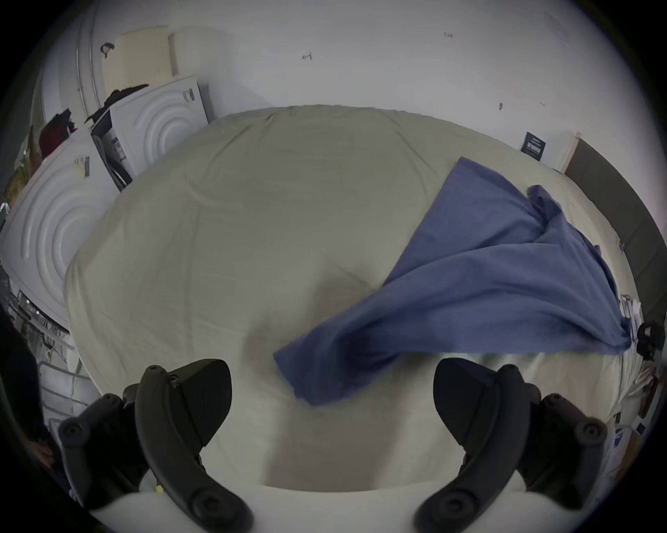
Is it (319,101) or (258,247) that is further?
(319,101)

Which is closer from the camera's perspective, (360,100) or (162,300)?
(162,300)

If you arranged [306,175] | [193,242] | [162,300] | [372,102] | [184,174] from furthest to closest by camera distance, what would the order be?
[372,102]
[184,174]
[306,175]
[193,242]
[162,300]

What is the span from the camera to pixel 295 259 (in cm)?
19.4

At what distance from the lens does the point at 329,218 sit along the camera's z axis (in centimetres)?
22.2

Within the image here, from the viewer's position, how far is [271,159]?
32.5 centimetres

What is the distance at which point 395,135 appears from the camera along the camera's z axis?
1.258ft

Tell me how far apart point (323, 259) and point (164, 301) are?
0.20m

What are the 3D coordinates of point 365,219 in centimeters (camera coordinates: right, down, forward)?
(3.6, -5.4, 21.8)

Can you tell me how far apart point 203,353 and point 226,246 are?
0.12m

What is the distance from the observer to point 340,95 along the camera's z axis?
747 millimetres

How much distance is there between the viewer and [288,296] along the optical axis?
0.17 meters

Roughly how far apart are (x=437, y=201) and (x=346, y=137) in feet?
0.86

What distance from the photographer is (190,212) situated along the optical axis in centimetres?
25.7

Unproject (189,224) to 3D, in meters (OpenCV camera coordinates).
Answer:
(-0.215, -0.064, 0.240)

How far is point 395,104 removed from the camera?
2.421 feet

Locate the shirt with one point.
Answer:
(486, 274)

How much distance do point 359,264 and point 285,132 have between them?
0.45 m
